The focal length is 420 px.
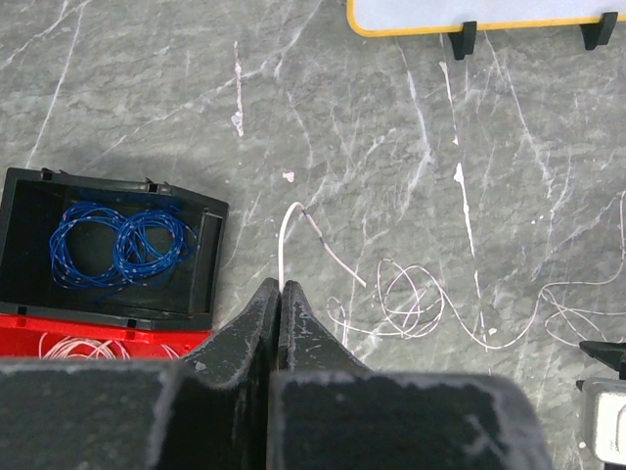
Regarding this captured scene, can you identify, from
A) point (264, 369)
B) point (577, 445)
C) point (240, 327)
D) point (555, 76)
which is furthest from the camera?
point (555, 76)

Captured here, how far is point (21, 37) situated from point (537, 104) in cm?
55.8

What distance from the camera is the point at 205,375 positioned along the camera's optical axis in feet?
0.228

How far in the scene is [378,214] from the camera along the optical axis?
43.8cm

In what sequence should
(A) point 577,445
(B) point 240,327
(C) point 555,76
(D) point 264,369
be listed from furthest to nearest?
1. (C) point 555,76
2. (A) point 577,445
3. (B) point 240,327
4. (D) point 264,369

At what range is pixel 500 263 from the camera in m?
0.440

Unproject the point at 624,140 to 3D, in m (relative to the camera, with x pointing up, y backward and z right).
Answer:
(0.102, -0.463, 0.337)

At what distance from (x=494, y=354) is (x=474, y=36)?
0.324 meters

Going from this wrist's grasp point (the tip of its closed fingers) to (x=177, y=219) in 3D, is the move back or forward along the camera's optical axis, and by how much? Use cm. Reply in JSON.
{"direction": "forward", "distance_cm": 26.2}

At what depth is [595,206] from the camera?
17.84 inches

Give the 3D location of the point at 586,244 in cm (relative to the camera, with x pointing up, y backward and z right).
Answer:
(-1.0, -44.8, 28.7)

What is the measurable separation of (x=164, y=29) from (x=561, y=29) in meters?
0.435

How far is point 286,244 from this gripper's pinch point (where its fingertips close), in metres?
0.281

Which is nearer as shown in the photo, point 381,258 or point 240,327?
point 240,327

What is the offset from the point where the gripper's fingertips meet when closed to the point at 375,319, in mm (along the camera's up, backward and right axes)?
(-67, -277, 72)

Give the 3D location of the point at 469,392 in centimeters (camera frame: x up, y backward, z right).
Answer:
(-1.2, -3.3, 1.2)

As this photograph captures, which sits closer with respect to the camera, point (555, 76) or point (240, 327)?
point (240, 327)

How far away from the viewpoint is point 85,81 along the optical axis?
43.5 cm

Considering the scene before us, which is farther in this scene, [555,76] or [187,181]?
[555,76]

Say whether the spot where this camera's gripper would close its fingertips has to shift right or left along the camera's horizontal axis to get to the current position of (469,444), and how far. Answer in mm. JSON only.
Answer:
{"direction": "right", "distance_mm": 22}

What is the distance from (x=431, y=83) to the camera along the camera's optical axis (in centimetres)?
45.7

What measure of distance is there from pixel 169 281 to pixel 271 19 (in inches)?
11.74

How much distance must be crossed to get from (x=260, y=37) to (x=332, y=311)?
0.982ft

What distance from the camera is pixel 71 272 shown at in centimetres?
39.4

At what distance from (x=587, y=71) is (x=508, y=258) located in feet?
0.747

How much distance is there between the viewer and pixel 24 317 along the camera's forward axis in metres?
0.332

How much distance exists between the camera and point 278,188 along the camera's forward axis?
0.435m
